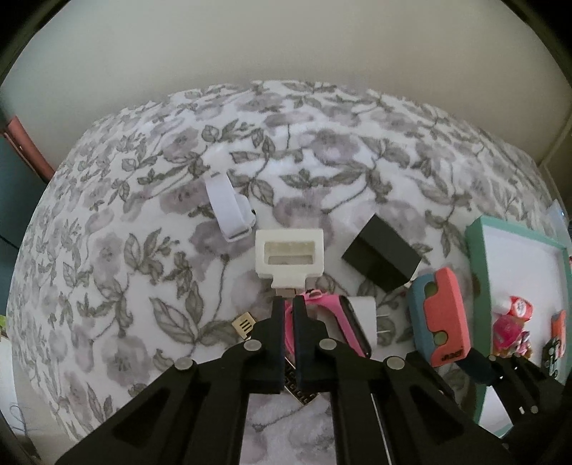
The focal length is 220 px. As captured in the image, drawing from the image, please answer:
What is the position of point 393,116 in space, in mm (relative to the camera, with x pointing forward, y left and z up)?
(262, -165, 197)

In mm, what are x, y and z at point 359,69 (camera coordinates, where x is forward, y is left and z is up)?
(290, -138, 326)

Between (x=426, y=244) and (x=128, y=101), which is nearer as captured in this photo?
(x=426, y=244)

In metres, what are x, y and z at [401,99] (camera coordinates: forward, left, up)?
(0.286, -0.208, 0.261)

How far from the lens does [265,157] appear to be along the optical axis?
0.742 ft

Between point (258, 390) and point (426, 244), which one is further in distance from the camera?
point (426, 244)

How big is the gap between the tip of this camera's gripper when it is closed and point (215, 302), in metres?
0.07

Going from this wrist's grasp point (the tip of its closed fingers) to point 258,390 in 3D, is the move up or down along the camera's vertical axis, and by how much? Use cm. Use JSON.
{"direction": "down", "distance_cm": 1.8}

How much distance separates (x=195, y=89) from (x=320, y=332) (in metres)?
0.50

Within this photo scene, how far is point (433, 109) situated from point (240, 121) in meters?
0.34

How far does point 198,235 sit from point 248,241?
5.2 centimetres

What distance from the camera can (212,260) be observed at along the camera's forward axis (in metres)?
0.19

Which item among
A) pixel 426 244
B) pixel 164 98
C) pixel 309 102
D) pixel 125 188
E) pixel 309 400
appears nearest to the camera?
pixel 309 400

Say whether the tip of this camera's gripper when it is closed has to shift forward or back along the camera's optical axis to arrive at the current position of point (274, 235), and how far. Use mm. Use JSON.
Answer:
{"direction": "forward", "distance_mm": 33}

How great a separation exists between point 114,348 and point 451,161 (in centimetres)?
46.3

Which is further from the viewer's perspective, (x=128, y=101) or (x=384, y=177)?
(x=128, y=101)

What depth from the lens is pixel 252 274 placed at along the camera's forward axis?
182 millimetres

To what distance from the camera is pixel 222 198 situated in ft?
0.54

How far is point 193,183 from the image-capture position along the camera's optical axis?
216mm

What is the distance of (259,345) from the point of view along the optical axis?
0.08 meters

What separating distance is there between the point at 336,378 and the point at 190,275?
0.522ft

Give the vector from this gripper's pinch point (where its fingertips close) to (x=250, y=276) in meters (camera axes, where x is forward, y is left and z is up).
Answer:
(0.050, 0.028, 0.009)

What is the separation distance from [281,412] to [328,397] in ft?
0.12

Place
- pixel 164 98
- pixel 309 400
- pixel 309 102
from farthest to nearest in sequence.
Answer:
1. pixel 164 98
2. pixel 309 102
3. pixel 309 400

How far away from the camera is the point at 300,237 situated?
0.16m

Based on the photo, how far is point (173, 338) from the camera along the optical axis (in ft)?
0.53

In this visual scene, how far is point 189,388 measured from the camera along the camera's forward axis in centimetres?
5.7
